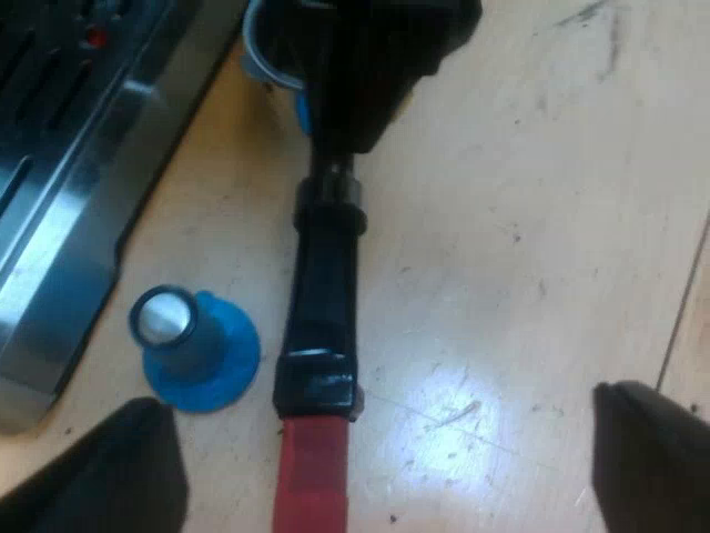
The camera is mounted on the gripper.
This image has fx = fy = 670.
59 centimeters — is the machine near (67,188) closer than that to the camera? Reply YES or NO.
YES

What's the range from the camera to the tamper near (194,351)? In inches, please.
Its depth is about 9.9 inches.

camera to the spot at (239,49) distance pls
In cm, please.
Estimated at 35.4 centimeters.

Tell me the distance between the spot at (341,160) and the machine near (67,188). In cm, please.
Close to 11.8 centimeters.

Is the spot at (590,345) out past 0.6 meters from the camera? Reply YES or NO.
NO

